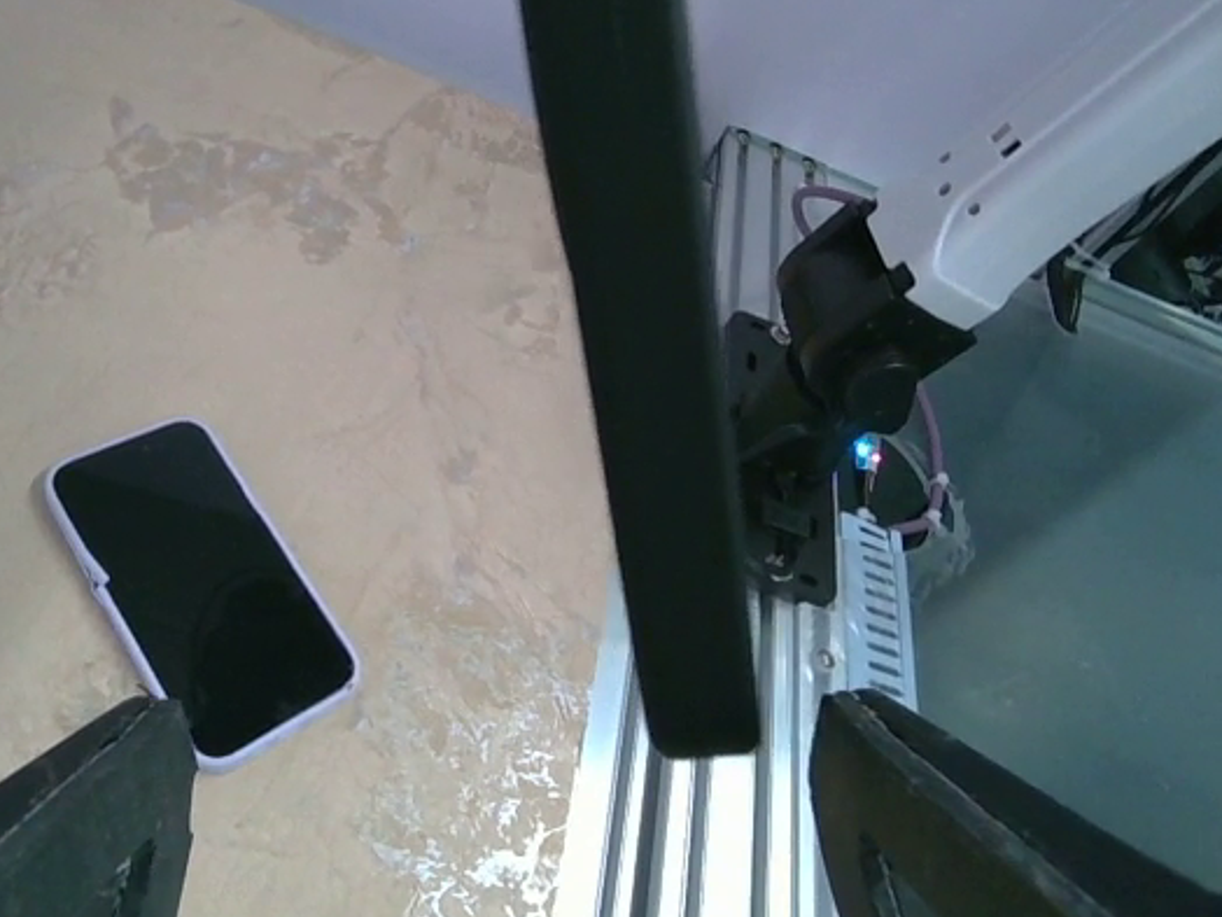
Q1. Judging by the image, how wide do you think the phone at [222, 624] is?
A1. Around 7.5 cm

